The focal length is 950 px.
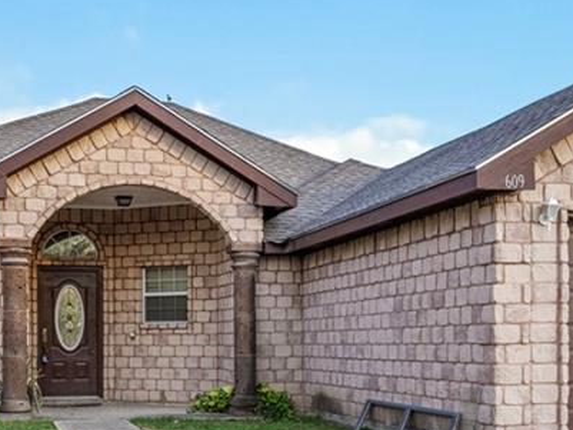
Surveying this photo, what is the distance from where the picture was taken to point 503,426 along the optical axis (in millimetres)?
9290

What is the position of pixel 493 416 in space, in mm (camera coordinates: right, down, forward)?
(2067, 2011, 9332)

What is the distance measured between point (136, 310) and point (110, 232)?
4.99 ft

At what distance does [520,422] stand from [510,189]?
2320 millimetres

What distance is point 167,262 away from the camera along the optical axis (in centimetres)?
1714

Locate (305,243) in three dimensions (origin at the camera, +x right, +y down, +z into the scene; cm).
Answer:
(28, 44, 1433)

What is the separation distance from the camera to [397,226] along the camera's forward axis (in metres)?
12.0

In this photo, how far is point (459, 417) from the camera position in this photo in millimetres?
10021

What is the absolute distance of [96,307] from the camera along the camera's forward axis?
56.7 feet

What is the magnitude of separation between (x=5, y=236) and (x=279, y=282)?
14.1 feet

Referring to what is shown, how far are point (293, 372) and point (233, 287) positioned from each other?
1.68 metres

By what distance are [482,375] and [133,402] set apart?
8.89m

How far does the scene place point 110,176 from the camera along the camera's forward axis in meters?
14.5

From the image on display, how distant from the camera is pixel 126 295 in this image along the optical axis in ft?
56.6

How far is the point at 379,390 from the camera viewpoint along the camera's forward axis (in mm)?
12303

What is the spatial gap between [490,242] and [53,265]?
9908 millimetres

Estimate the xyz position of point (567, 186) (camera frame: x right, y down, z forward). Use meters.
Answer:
(2.88, -0.28, 9.83)

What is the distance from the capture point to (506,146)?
9698 millimetres

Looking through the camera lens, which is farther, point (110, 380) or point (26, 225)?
point (110, 380)
